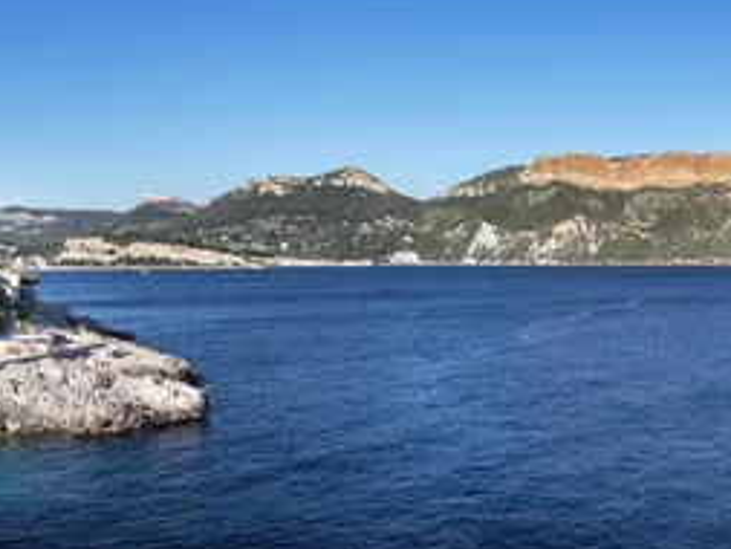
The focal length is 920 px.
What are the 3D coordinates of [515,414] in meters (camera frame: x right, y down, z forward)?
(10.26, 9.48, 61.35)

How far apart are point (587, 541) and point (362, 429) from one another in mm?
24949

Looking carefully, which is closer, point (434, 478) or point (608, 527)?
point (608, 527)

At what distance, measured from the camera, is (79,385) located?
61141 mm

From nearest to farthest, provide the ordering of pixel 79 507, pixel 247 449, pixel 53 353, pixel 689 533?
1. pixel 689 533
2. pixel 79 507
3. pixel 247 449
4. pixel 53 353

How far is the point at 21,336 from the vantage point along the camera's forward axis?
8201 cm

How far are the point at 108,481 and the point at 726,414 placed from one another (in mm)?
37460

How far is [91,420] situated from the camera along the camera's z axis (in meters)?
58.3

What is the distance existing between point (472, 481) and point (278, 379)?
36.6 m

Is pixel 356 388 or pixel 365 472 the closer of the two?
pixel 365 472

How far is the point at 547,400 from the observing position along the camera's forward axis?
6651cm

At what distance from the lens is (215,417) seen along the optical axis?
206ft

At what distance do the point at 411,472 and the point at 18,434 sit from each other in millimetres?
24998

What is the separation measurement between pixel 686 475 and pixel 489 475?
9783 millimetres

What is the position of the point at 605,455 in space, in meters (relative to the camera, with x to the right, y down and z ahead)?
(13.18, 9.90, 49.04)

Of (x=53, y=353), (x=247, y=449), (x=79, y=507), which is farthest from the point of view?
(x=53, y=353)

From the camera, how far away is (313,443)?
54740 mm

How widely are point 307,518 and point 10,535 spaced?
11863 mm

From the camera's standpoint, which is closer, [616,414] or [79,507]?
[79,507]

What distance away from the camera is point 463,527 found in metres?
37.9

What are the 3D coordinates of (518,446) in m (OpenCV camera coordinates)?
(8.86, 9.86, 51.99)

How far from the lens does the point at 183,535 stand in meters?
38.6

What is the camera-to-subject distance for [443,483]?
4468cm
